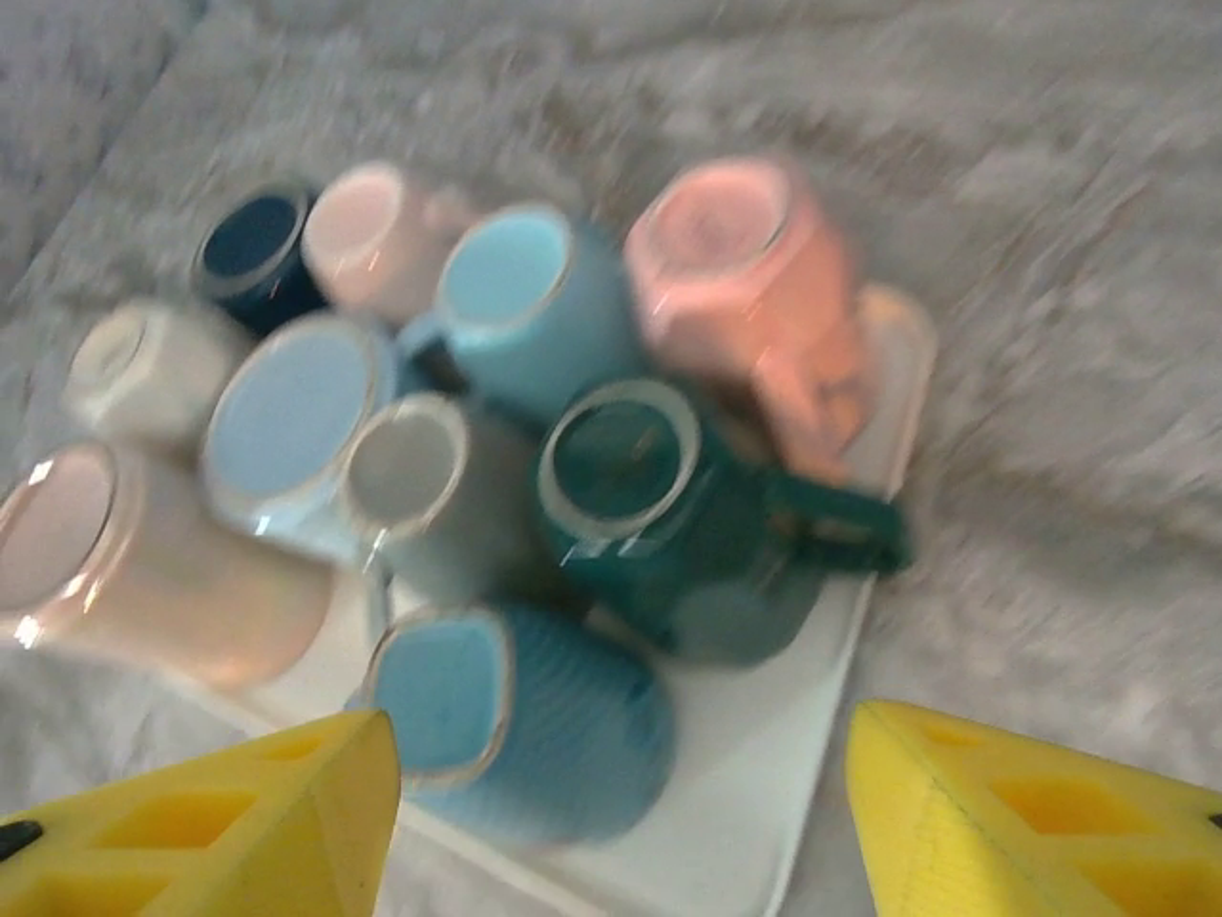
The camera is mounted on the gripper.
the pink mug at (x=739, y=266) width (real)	71 mm
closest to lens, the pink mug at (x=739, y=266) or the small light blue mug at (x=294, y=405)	the pink mug
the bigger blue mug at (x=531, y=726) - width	67 mm
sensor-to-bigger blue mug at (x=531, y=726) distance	209 mm
